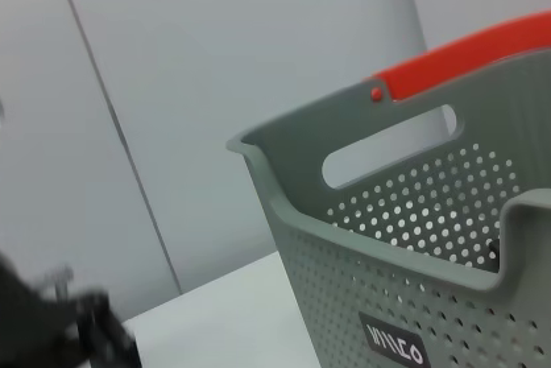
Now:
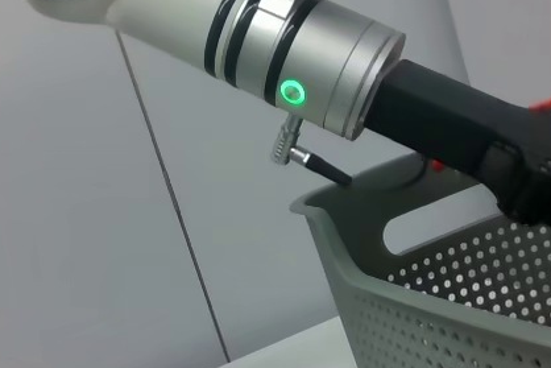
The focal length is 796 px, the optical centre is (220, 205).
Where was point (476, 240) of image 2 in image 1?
[414, 172]
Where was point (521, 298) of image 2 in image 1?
[457, 227]
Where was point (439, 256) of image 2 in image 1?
[378, 189]
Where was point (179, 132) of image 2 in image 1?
[123, 65]
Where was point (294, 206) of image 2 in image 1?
[231, 144]
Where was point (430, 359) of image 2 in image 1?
[358, 294]
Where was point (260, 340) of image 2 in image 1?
[211, 272]
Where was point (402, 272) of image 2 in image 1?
[341, 206]
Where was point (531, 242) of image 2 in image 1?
[468, 171]
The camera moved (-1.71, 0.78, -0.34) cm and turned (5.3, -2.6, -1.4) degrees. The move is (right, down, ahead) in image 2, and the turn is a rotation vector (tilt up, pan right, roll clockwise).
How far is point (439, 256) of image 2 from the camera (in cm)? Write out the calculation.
Match in image 1: (378, 189)
Lens distortion: small
Without the rotation = (378, 189) rotated by (-5.3, 2.6, 1.4) degrees = (416, 267)
Parallax in x = 416 − 439 = -23 px
Pixels from centre = 416 − 220 = 196 px
Depth = (focal length × move right − pixels from centre × move ahead) / parallax = (796 × (-1.71) − 196 × (-0.34)) / (-23) = (-1361.16 − (-66.64)) / (-23) = -1294.52 / (-23) = 56.3 cm
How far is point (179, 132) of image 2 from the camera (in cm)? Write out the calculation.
Match in image 1: (123, 65)
Lens distortion: small
Without the rotation = (123, 65) rotated by (-5.3, 2.6, 1.4) degrees = (163, 139)
Parallax in x = 163 − 179 = -16 px
Pixels from centre = 163 − 220 = -57 px
Depth = (focal length × move right − pixels from centre × move ahead) / parallax = (796 × (-1.71) − (-57) × (-0.34)) / (-16) = (-1361.16 − 19.38) / (-16) = -1380.54 / (-16) = 86.3 cm
